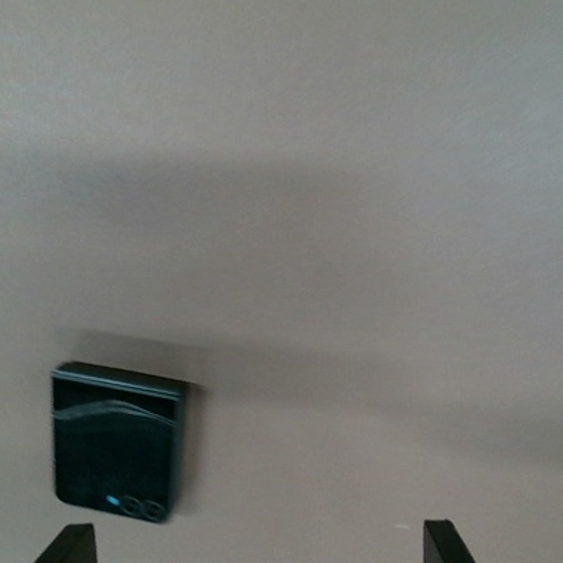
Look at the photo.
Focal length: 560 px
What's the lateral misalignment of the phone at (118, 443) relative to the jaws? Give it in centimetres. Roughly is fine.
left: 8
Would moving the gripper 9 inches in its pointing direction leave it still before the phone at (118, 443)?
no
